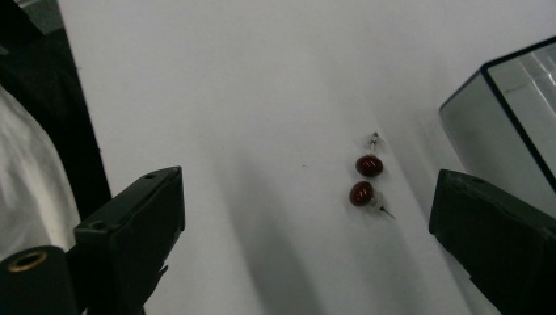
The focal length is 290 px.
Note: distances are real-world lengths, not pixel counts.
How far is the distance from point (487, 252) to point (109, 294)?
8.5 cm

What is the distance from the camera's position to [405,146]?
0.418ft

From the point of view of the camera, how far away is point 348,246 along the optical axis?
4.79 inches

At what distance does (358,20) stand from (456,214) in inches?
4.26

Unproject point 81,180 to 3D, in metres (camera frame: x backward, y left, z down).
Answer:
(-0.262, 0.181, 0.021)

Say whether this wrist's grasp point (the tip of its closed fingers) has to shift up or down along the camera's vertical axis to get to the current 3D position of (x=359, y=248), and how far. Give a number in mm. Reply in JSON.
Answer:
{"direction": "down", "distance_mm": 32}

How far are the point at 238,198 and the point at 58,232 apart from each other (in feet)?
0.582

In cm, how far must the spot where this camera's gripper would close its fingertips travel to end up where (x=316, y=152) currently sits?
2.3

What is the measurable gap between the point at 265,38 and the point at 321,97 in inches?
1.75

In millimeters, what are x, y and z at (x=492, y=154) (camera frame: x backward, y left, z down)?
(-97, -74, -1)

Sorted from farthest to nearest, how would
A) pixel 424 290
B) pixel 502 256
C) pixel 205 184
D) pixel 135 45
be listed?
pixel 135 45, pixel 205 184, pixel 424 290, pixel 502 256

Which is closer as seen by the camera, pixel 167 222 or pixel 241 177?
pixel 167 222

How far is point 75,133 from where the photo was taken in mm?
280

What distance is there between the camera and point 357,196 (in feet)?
0.396

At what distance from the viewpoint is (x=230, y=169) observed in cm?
13.6

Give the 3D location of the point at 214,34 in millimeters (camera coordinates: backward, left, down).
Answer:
(-152, 34, -66)

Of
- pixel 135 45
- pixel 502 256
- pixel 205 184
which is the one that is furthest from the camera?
pixel 135 45

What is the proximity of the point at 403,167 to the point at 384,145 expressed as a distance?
0.013m

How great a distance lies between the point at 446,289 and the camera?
11.3 centimetres

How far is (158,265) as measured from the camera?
7.5 cm

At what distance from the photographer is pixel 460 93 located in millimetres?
101

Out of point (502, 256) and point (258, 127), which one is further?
point (258, 127)

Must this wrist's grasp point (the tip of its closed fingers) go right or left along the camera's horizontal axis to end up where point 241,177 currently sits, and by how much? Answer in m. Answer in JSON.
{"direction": "left", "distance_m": 0.026}

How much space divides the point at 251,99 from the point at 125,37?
84 mm

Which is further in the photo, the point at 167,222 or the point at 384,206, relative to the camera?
the point at 384,206

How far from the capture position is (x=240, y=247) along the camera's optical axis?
12.8 cm

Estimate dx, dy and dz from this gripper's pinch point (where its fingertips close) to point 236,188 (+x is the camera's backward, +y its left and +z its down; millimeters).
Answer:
(-21, 28, 8)
